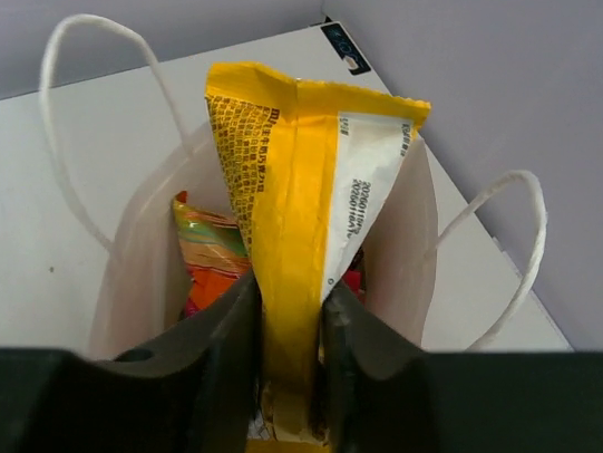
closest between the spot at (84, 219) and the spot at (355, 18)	The spot at (84, 219).
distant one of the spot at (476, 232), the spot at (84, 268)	The spot at (476, 232).
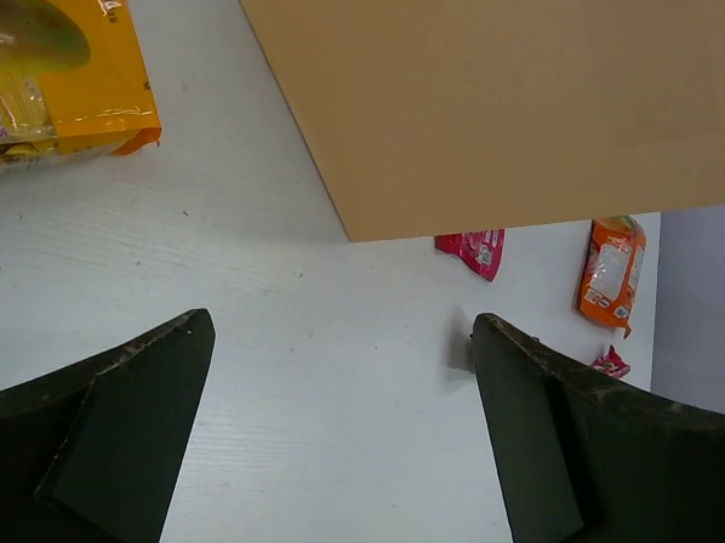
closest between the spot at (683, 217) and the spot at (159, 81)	The spot at (159, 81).
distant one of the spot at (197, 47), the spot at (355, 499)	The spot at (355, 499).
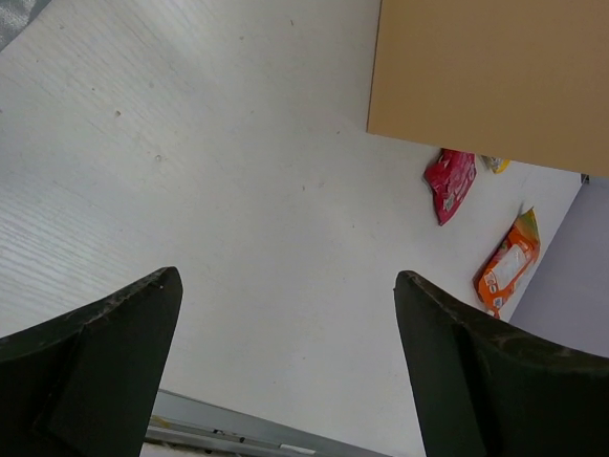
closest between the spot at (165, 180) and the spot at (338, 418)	The spot at (165, 180).
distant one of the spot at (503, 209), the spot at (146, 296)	The spot at (503, 209).
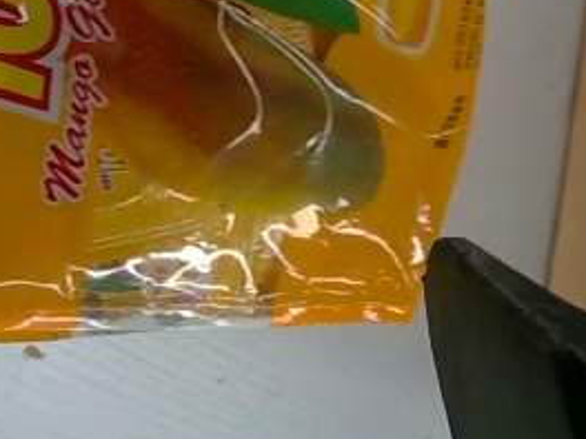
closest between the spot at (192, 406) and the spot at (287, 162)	The spot at (287, 162).
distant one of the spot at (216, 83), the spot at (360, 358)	The spot at (360, 358).
